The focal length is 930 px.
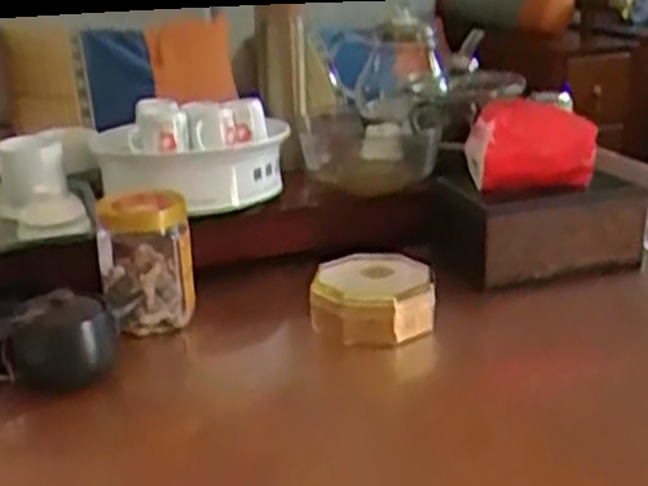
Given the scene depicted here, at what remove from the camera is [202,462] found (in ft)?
3.245

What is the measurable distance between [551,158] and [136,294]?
1.591ft

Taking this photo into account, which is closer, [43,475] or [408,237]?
[43,475]

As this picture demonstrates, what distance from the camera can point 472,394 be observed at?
907 mm

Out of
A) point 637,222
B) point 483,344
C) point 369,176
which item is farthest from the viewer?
point 369,176

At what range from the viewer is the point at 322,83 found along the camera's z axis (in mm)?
1344

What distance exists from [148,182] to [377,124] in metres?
0.431

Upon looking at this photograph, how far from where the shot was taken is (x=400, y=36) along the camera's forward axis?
4.720 feet

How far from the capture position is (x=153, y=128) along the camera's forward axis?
1006 millimetres

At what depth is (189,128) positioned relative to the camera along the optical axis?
1.086 m

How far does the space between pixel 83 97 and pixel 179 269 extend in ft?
4.711

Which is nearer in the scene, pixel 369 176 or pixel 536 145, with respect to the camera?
pixel 536 145

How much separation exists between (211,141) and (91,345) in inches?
15.34

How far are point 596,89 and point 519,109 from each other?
1345 mm

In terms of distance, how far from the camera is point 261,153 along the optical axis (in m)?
1.101

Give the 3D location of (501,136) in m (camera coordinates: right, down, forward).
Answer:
(0.194, -0.117, 1.013)

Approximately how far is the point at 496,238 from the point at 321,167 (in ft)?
0.895

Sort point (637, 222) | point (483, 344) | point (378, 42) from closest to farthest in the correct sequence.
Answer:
point (483, 344) < point (637, 222) < point (378, 42)

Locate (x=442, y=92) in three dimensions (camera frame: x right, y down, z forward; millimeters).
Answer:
(171, -217, 1334)

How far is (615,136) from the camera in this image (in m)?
2.205

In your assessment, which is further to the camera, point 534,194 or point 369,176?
point 369,176

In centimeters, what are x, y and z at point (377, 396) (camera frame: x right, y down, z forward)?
(5.2, 15.1, 91.2)

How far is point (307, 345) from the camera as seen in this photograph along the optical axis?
0.952 meters
